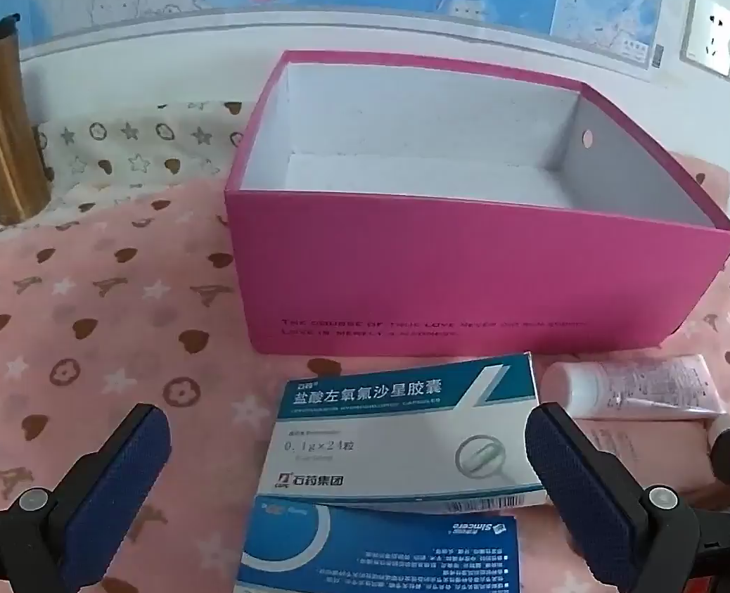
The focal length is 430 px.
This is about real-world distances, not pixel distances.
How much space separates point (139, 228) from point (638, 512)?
1.188ft

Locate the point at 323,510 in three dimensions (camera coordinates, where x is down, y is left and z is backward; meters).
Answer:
(0.083, 0.016, -0.153)

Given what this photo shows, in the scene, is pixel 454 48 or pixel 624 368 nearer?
pixel 624 368

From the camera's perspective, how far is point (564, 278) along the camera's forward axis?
0.203m

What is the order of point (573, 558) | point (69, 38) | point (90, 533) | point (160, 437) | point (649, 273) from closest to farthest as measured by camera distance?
point (90, 533) < point (160, 437) < point (573, 558) < point (649, 273) < point (69, 38)

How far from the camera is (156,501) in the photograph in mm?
167

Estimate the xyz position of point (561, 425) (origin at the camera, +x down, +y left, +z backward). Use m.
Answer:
(0.032, -0.049, -0.096)

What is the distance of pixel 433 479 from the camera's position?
151 millimetres

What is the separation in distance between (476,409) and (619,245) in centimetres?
11.0

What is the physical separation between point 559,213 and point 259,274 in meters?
0.138

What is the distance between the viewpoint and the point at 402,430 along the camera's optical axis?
171 mm

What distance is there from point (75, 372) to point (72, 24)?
0.372 metres

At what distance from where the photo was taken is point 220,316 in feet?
0.845

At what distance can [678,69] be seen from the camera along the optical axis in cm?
35.0

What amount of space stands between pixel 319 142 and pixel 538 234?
27.1cm

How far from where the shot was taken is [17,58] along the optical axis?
250 millimetres

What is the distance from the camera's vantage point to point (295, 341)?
0.762 feet

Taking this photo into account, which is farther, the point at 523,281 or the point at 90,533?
the point at 523,281

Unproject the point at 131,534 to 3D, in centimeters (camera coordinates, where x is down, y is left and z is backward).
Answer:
(10.8, 10.3, -15.2)

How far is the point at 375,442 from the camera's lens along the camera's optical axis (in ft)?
0.560

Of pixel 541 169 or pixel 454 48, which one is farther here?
pixel 541 169

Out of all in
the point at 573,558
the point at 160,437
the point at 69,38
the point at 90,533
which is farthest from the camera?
the point at 69,38

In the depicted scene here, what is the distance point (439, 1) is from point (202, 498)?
1.387ft
